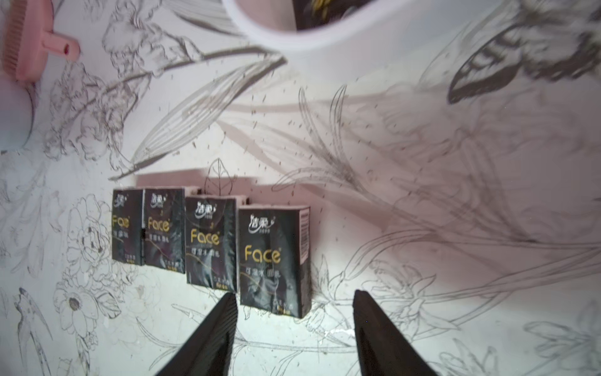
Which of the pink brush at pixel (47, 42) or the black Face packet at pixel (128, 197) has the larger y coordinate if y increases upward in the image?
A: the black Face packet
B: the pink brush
B
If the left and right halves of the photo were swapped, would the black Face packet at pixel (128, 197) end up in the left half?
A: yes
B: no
B
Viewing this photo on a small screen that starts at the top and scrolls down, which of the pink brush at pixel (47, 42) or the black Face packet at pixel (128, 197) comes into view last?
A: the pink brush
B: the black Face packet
B
